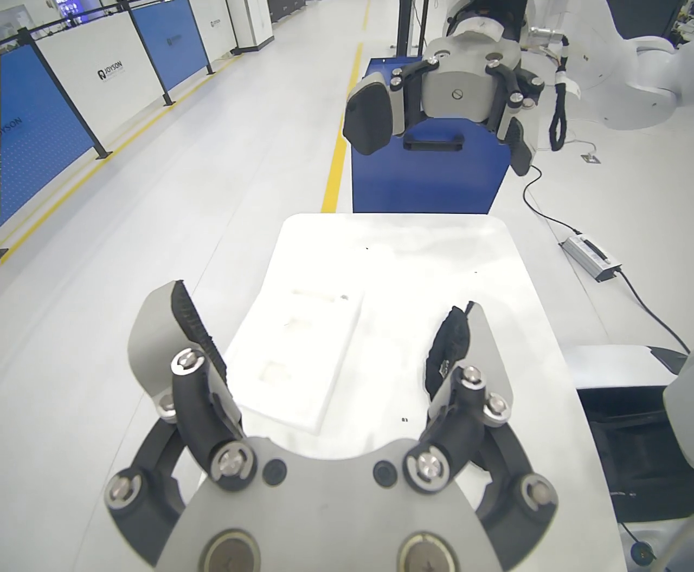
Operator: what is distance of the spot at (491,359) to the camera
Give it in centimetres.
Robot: 9
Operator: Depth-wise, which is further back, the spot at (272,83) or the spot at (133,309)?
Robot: spot at (272,83)
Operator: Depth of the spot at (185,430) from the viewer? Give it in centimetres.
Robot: 7
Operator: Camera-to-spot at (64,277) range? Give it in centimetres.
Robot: 156
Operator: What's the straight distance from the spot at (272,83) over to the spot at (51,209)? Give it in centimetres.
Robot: 312
